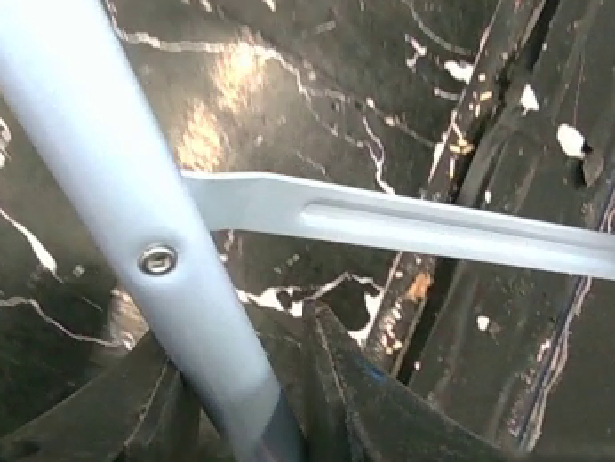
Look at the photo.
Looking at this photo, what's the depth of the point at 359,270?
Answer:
About 27 cm
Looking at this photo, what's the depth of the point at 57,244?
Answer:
About 22 cm
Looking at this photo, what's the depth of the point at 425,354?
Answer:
About 29 cm
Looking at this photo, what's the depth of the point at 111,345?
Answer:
About 23 cm
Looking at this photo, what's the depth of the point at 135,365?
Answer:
About 10 cm
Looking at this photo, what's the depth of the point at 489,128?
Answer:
About 30 cm
